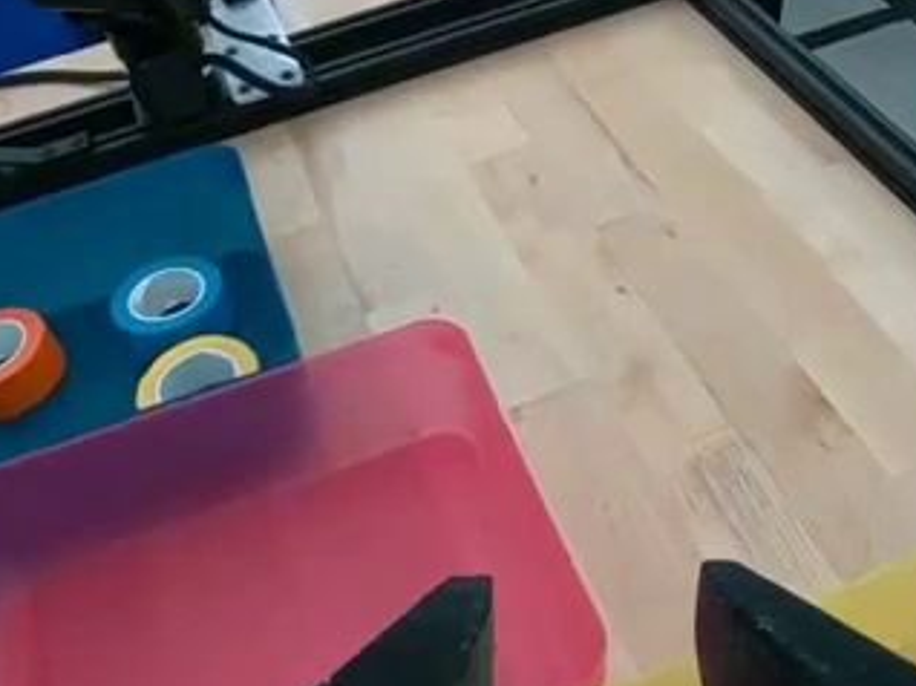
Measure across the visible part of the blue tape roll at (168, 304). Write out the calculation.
True size ≈ 5.9 cm
Opposite edges: (117, 323), (222, 284)
Size in the image = √((222 - 117)² + (323 - 284)²) = 112 px
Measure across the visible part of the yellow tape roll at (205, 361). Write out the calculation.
True size ≈ 5.6 cm
Opposite edges: (138, 384), (248, 347)
Size in the image = √((248 - 138)² + (384 - 347)²) = 116 px
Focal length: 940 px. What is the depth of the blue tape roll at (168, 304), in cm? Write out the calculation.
Depth = focal length · true size / size in the image = 940 · 5.9 / 112 = 49.5 cm
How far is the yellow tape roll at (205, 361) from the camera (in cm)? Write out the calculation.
Depth = focal length · true size / size in the image = 940 · 5.6 / 116 = 45.4 cm
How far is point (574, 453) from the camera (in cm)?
44.4
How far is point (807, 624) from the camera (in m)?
0.09
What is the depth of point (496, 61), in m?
0.66
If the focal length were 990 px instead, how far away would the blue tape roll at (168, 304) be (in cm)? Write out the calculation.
Depth = focal length · true size / size in the image = 990 · 5.9 / 112 = 52.2 cm
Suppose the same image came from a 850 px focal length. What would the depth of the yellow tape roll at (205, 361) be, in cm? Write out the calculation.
Depth = focal length · true size / size in the image = 850 · 5.6 / 116 = 41.0 cm
